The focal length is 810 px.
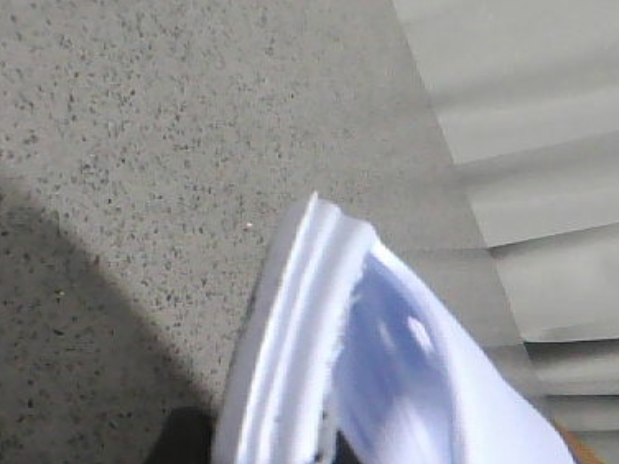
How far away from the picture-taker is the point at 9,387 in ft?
0.71

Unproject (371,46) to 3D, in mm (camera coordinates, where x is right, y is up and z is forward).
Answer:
(41, 124, 549)

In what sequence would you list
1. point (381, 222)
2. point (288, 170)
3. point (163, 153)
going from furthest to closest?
point (381, 222) → point (288, 170) → point (163, 153)

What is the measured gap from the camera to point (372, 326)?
0.514 ft

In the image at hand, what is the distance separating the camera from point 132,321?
0.887ft

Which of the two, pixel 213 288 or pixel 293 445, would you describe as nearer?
pixel 293 445

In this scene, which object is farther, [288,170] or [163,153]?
[288,170]

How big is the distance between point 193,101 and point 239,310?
89 millimetres

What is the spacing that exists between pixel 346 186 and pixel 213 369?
7.44 inches

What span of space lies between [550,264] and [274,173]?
0.55 meters

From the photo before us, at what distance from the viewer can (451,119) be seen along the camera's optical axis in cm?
70.5

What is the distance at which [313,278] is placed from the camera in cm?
10.8

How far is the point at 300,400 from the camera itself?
0.317 ft

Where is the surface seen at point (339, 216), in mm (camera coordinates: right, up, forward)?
(4, 2, 119)

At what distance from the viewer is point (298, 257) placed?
0.11 m

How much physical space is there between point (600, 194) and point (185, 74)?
0.53 meters

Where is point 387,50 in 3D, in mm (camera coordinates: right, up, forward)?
(55, 129, 584)

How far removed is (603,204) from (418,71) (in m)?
0.22

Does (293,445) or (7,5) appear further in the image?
(7,5)

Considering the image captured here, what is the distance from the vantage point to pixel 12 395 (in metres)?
0.22

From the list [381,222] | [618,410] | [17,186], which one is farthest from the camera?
[618,410]

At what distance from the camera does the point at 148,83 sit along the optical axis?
0.30 metres

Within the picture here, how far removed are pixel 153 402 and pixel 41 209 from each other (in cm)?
8.0
